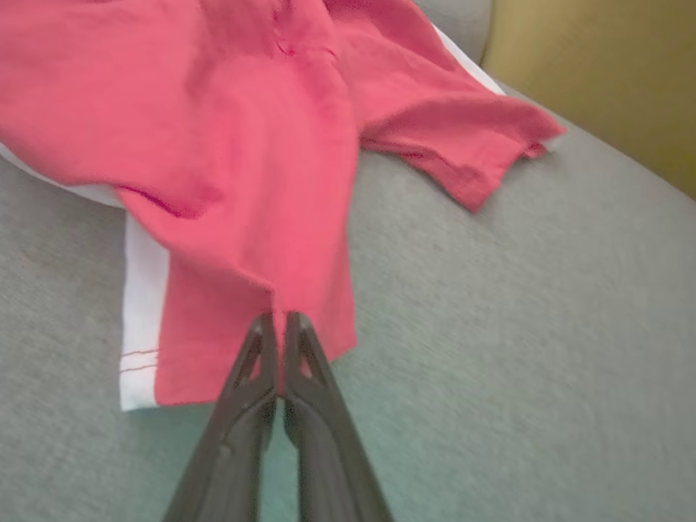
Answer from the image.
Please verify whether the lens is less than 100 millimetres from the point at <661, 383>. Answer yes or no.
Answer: no
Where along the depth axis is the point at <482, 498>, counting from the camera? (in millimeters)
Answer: 161 millimetres
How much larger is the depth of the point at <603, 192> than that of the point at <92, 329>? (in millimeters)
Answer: 196 millimetres
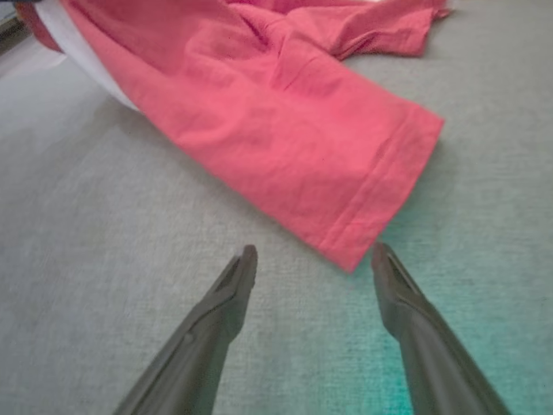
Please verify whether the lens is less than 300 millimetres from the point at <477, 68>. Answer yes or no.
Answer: yes
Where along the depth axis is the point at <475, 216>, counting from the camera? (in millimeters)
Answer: 123 millimetres
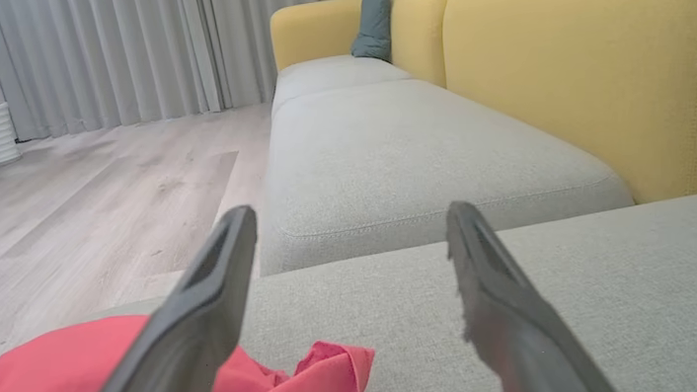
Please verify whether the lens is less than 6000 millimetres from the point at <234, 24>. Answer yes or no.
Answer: yes
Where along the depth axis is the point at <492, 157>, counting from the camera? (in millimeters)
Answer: 772 millimetres
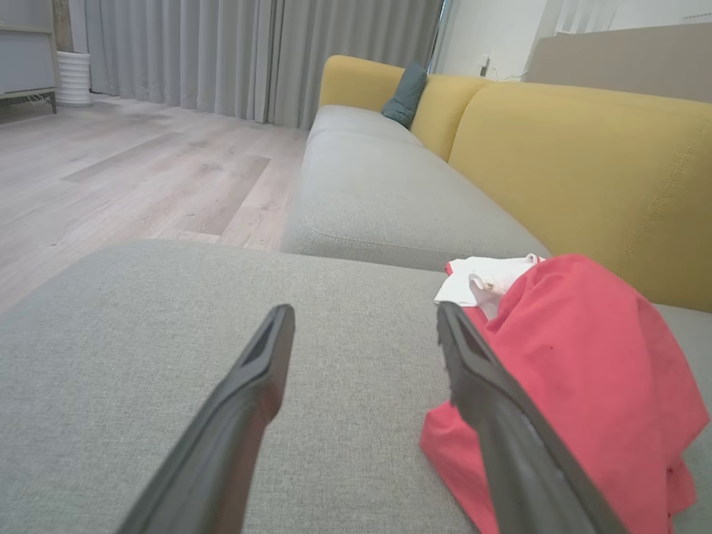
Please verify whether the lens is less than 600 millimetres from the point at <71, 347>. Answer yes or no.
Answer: yes
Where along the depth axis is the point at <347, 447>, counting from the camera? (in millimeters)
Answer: 232 millimetres
